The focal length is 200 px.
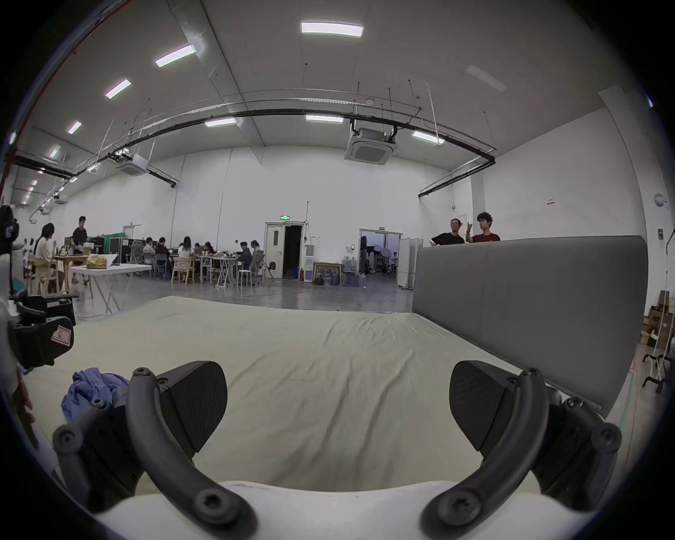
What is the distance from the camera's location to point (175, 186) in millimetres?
6377

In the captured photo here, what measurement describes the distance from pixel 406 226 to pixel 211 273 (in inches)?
281.66

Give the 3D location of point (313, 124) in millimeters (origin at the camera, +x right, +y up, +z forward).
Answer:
(-814, 4909, 5559)

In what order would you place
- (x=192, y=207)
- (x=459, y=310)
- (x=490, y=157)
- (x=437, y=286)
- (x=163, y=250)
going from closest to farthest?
(x=459, y=310), (x=437, y=286), (x=490, y=157), (x=163, y=250), (x=192, y=207)

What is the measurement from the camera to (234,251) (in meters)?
7.016

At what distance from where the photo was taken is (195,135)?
16.860 feet

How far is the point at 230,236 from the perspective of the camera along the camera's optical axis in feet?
22.789

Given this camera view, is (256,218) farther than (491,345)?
Yes

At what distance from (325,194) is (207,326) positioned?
7.163m

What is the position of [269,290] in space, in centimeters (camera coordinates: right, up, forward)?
(-177.2, -52.7, 499.6)

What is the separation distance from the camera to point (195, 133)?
499.9cm

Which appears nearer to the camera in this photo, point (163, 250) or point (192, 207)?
point (163, 250)

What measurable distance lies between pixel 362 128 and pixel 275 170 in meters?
4.690

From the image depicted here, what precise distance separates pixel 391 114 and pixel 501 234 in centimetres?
560.6

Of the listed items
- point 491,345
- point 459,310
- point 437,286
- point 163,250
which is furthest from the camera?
point 163,250

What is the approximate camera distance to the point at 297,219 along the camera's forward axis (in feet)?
23.679

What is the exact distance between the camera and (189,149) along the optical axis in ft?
19.694

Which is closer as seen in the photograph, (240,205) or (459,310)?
(459,310)

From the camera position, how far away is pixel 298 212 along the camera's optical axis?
7.198 metres

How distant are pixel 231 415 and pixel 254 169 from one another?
8367mm

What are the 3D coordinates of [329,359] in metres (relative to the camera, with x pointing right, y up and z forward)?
(-0.028, -0.324, 0.680)

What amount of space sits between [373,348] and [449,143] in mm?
7815

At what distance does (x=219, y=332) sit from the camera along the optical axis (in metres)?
0.779
